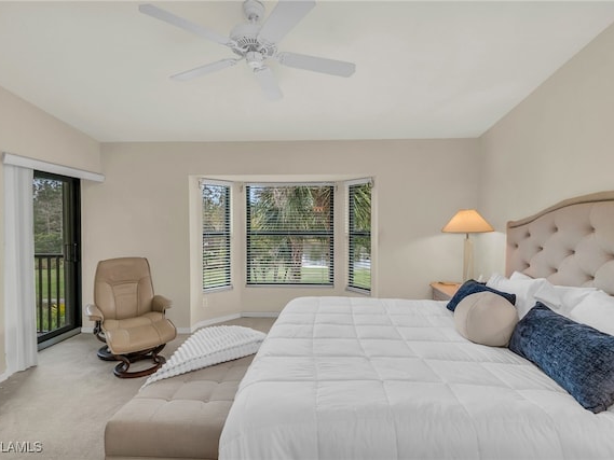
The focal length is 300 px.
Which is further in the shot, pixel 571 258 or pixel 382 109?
pixel 382 109

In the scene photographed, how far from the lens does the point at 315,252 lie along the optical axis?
4.49 meters

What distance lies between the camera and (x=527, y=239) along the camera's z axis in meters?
2.42

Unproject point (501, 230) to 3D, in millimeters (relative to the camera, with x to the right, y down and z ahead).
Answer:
(1970, 0, 3016)

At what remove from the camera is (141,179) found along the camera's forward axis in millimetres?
3853

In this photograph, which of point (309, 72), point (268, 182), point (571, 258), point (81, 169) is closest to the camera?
point (571, 258)

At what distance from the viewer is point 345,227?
4399 mm

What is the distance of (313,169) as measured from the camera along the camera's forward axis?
12.4ft

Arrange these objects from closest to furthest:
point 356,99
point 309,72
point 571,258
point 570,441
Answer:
point 570,441
point 571,258
point 309,72
point 356,99

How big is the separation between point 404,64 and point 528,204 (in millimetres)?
1590

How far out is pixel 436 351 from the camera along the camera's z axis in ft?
5.13

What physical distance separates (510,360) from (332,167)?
2.78 meters

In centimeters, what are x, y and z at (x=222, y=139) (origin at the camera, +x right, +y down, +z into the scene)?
(-104, -112, 376)

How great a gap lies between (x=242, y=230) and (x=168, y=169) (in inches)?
50.1

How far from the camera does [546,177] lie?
2.28 m

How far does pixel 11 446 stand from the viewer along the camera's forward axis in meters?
1.91

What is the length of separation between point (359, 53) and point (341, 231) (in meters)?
2.67

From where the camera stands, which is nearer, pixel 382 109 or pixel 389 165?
pixel 382 109

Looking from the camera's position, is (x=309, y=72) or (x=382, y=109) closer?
(x=309, y=72)

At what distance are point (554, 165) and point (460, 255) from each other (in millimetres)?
1672

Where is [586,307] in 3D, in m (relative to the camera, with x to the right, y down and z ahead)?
(1.44, 0.40, 1.52)

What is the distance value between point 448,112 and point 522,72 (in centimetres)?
76

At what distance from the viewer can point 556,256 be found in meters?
2.02
